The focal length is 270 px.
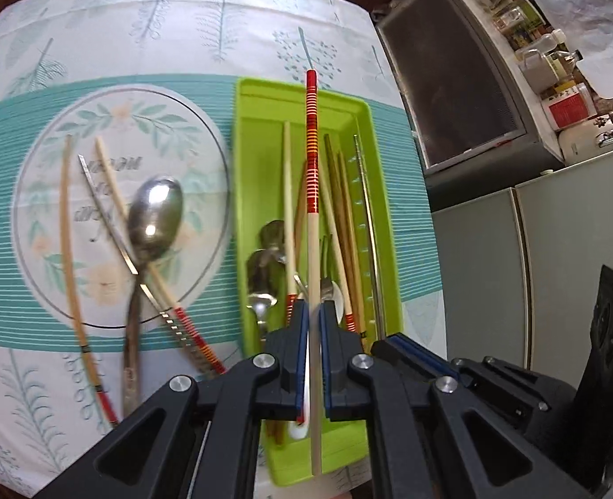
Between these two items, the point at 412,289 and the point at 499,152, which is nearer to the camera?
the point at 412,289

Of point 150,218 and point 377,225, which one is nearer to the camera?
point 150,218

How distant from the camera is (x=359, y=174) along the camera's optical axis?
0.228 metres

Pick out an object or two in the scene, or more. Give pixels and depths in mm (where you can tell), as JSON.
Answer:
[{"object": "green tray", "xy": [251, 168], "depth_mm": 214}, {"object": "red-striped chopstick", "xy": [311, 203], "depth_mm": 134}, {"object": "brown chopstick", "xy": [66, 239]}, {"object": "big spoon", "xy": [154, 217], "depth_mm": 171}, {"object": "patterned cloth", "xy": [101, 44]}]

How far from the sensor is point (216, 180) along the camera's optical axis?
0.204 m

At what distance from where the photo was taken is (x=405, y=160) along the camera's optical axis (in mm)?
295

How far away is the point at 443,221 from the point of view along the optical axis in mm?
629

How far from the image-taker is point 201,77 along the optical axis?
206mm

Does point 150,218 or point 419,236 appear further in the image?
point 419,236

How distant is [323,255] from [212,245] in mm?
91

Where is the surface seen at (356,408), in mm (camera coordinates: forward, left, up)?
(67, -14, -45)

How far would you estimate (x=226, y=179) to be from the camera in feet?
0.680

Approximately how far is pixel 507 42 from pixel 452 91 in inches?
12.22

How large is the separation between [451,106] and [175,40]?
24.04 inches

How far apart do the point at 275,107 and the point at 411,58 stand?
25.95 inches

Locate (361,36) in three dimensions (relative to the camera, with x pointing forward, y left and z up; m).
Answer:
(0.307, -0.079, 0.313)

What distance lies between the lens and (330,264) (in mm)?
229

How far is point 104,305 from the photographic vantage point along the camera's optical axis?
0.515ft
